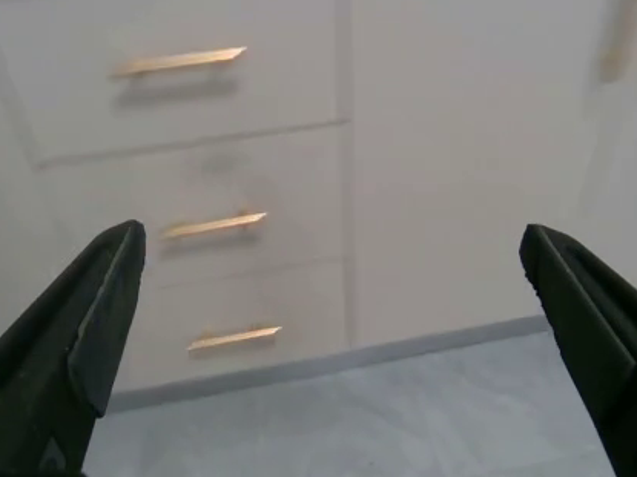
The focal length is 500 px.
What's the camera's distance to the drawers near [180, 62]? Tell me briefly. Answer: The estimated depth of the drawers near [180, 62] from the camera is 0.624 m.
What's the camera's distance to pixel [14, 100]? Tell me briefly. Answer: The estimated depth of pixel [14, 100] from the camera is 0.606 m.
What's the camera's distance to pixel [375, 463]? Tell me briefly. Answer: The estimated depth of pixel [375, 463] from the camera is 0.853 m.
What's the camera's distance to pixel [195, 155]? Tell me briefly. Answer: The estimated depth of pixel [195, 155] from the camera is 0.711 m.
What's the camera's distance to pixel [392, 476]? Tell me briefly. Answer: The estimated depth of pixel [392, 476] from the camera is 0.840 m.
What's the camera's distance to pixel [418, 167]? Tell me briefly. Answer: The estimated depth of pixel [418, 167] from the camera is 0.824 m.
